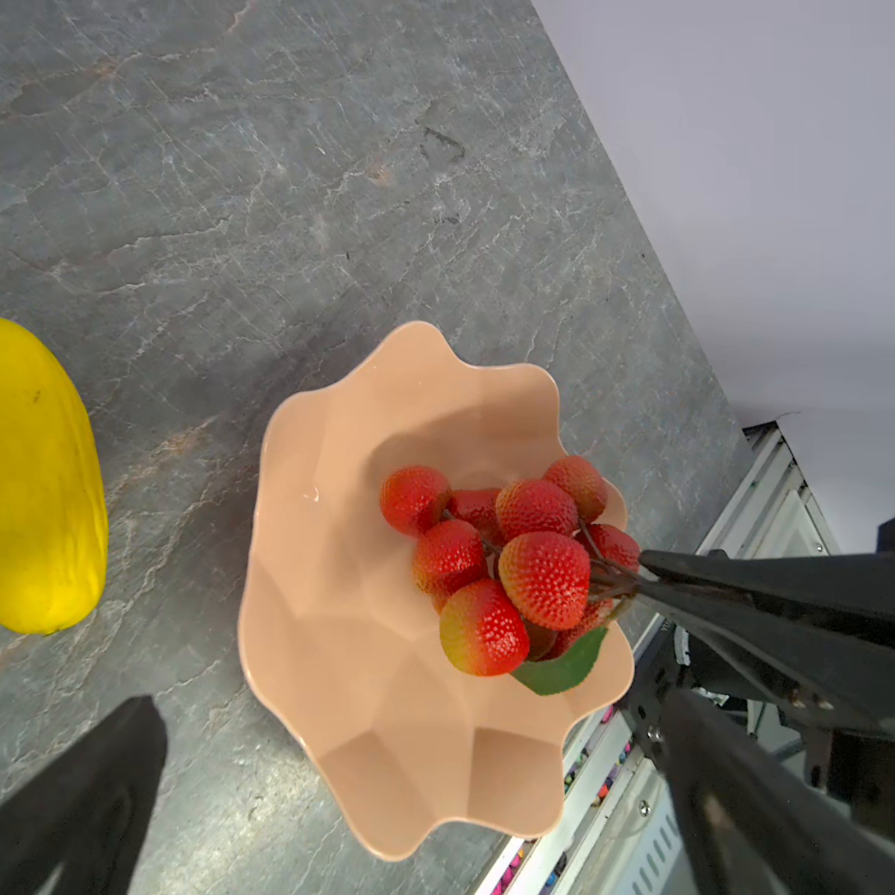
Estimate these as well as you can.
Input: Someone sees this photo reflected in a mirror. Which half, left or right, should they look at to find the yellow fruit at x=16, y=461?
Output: right
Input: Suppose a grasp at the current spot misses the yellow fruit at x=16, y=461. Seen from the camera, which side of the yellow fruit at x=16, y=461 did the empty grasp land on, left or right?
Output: right
